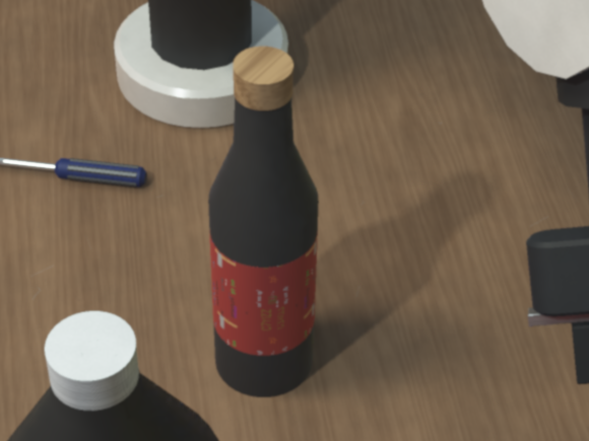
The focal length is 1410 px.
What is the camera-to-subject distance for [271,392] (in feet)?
2.761

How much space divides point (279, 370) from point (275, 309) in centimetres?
5.6

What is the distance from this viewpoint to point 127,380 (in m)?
0.470

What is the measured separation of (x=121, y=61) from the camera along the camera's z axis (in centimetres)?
101.4

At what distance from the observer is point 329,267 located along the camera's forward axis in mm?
920

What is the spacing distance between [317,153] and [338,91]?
7.0cm

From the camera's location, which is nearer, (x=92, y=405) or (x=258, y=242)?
(x=92, y=405)

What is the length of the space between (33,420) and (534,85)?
25.26 inches

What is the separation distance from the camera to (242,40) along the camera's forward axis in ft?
3.299

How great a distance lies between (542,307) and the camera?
2.171ft

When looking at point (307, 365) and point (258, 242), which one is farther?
point (307, 365)

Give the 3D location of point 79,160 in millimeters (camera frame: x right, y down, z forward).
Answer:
(-146, -41, 966)

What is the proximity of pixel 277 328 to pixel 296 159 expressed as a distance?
112mm

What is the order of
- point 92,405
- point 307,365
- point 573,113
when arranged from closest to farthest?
point 92,405 < point 307,365 < point 573,113

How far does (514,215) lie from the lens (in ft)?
3.136

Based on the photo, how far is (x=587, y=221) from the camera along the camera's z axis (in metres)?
0.953

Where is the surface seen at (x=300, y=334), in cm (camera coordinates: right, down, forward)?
(0.3, 6.6, 81.5)
